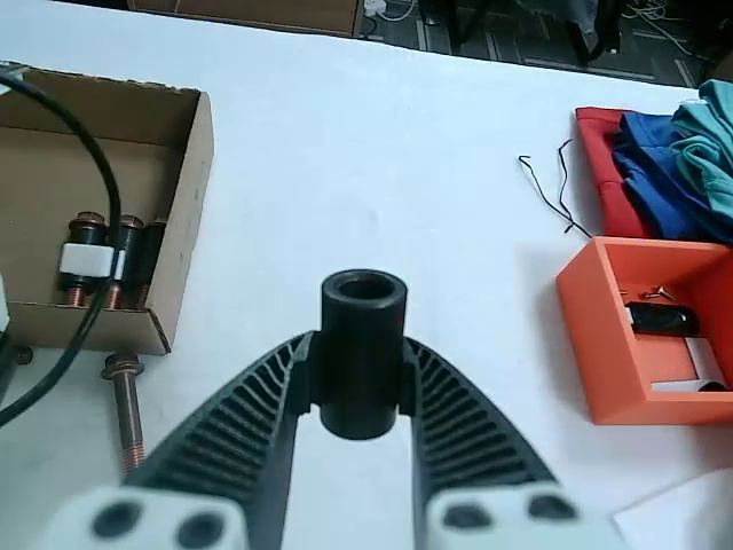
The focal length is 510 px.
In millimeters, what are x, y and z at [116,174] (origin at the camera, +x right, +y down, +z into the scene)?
(-169, -65, 336)

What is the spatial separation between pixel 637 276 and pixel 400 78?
25.7 cm

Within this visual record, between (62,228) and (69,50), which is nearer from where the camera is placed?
(62,228)

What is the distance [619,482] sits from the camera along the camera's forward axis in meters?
0.289

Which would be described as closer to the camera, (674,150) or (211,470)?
(211,470)

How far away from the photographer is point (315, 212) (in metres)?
0.354

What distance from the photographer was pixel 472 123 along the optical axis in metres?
0.442

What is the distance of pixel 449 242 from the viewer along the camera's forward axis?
0.364 m

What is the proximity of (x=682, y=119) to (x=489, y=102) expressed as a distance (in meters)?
0.152

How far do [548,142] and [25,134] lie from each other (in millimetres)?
393

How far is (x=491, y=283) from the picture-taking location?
34.9 centimetres

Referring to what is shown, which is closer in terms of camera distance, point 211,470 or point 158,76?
point 211,470

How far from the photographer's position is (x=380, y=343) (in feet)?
0.404

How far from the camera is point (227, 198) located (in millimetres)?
346

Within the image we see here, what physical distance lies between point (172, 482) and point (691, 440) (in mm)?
323

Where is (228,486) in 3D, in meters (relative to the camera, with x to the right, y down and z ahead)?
(-0.024, 0.034, 0.083)

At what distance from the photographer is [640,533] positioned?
0.903 ft

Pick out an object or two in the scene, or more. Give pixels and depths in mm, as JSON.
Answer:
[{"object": "upright sleeve", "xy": [361, 350], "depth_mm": 123}, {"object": "box", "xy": [189, 195], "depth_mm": 298}]
